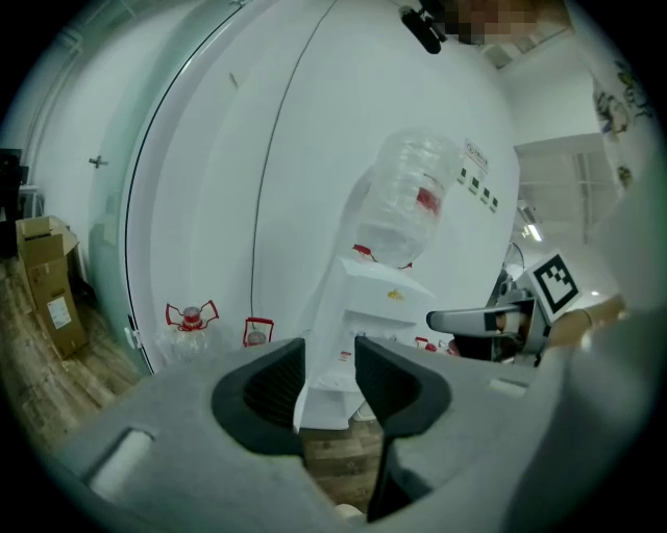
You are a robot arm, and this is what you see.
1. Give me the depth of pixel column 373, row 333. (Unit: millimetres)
Around 468 mm
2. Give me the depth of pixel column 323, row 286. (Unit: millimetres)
Around 663 mm
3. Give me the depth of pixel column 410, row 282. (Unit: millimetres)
Around 467 mm
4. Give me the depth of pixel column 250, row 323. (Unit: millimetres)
Around 528 mm
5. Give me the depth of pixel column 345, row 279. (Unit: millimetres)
Around 385 mm
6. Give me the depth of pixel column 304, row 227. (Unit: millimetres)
Around 590 mm
